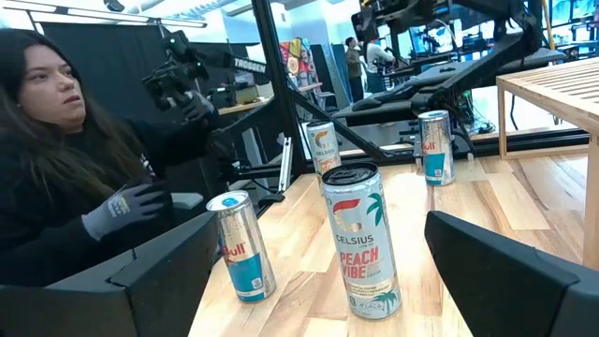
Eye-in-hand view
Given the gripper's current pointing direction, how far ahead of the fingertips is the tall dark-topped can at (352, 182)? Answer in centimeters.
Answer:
15.4 cm
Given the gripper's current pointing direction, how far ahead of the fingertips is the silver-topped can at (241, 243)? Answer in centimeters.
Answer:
21.1 cm
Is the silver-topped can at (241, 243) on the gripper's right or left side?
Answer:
left
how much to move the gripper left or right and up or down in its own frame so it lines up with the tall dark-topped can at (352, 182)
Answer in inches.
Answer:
right: 1.5 in, then down: 2.0 in
